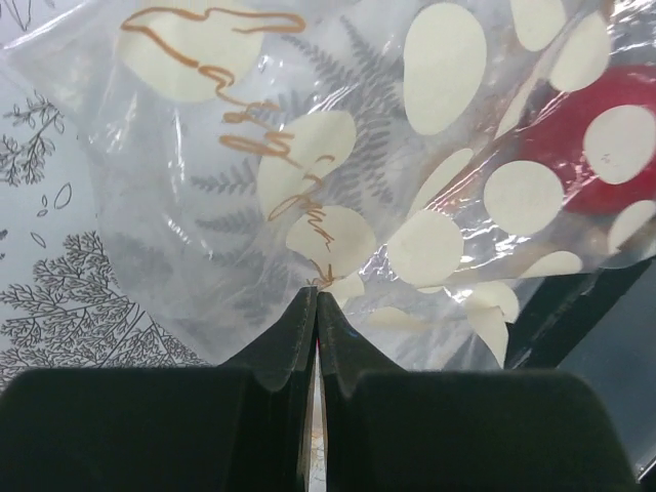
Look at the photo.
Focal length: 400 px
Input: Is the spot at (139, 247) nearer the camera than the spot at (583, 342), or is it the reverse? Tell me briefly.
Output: Should be the spot at (139, 247).
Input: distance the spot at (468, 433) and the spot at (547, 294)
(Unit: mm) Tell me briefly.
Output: Looks like 332 mm.
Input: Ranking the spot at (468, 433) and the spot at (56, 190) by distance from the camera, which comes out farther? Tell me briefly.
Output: The spot at (56, 190) lies farther out.
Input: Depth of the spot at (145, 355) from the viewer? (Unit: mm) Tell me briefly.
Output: About 200 mm.
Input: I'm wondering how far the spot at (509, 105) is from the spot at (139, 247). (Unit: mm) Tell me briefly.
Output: Just about 205 mm.
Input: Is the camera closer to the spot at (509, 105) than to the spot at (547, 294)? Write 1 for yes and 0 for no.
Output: 1
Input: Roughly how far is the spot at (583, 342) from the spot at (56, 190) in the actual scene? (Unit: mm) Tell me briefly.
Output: I get 423 mm.
